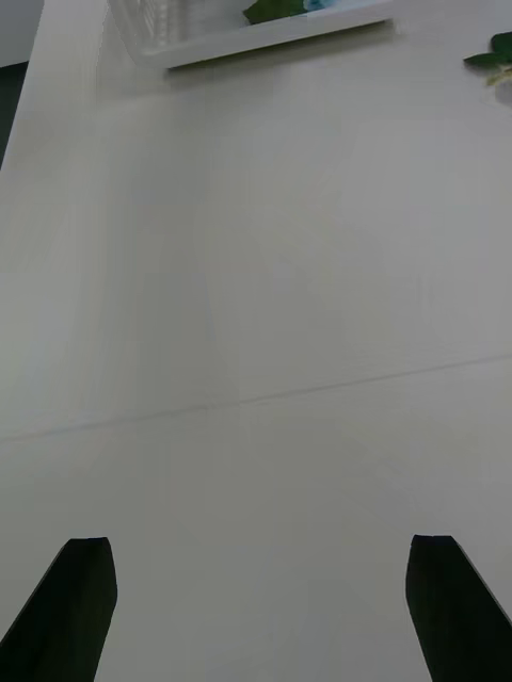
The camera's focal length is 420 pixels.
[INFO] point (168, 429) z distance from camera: 0.322 m
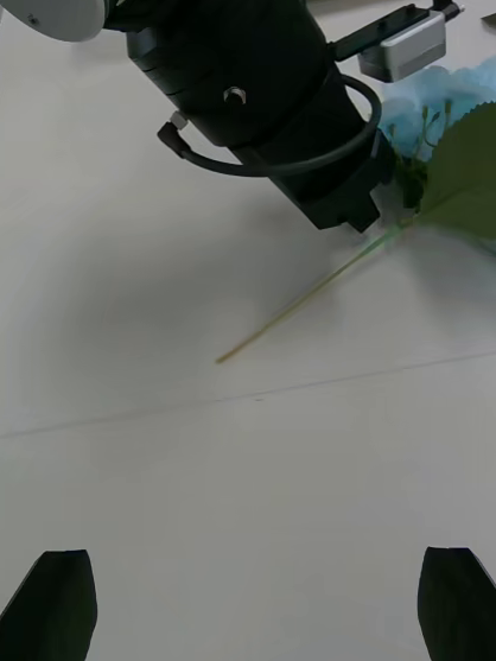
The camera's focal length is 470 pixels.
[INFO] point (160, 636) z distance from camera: 0.262 m
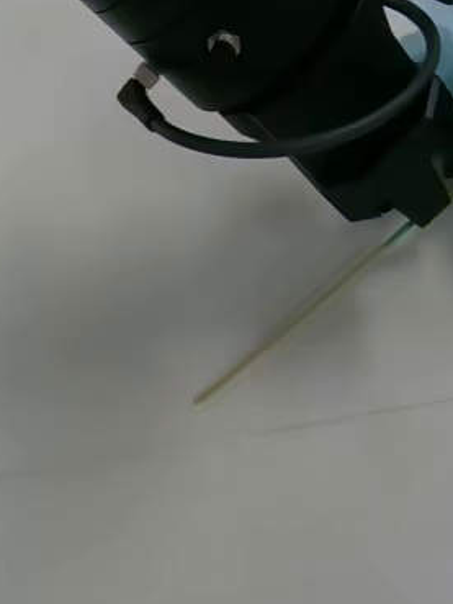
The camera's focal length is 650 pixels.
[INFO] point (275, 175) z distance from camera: 0.403 m
